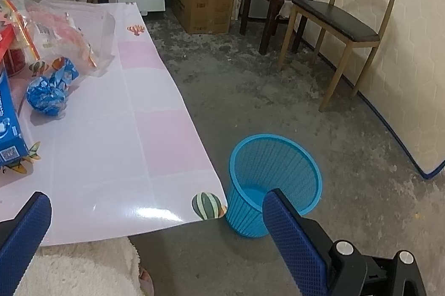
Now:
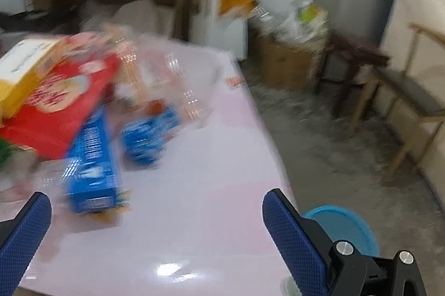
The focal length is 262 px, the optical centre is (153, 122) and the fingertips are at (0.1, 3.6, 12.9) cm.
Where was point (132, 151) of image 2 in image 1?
[37, 105]
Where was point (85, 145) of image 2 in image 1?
out of view
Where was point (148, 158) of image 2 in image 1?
[53, 110]
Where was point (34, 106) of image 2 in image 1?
out of view
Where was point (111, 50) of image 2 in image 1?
[8, 21]
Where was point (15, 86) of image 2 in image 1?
out of view
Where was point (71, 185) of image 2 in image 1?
out of view
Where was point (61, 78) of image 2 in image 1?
out of view
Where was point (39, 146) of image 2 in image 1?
out of view
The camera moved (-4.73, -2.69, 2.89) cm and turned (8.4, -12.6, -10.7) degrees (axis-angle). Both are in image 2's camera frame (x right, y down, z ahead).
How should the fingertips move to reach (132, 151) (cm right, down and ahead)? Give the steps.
Match in image 1: (37, 105)
Lens distortion: too large to triangulate
Estimated depth ≈ 29.6 cm
Right of the camera = (x - centre x) · depth / focal length = (132 - 153) · 29.6 / 262 = -2.4 cm
Down from the camera = (y - centre y) · depth / focal length = (151 - 122) · 29.6 / 262 = 3.3 cm
Offset = (right, down, depth) - fingertips = (-2.4, 3.3, 29.6) - (0.1, 3.6, 12.9) = (-2.5, -0.3, 16.7) cm
Is that point where the fingertips would close? no
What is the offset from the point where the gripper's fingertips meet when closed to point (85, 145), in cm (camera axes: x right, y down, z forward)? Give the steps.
Match in image 1: out of view, so can't triangulate
Estimated depth ≈ 25.1 cm
Right of the camera ≈ -6.7 cm
Down from the camera ≈ 2.3 cm
Offset = (right, down, depth) - fingertips = (-6.7, 2.3, 25.1) - (0.1, 3.6, 12.9) = (-6.8, -1.3, 12.2) cm
Is that point where the fingertips would close? no
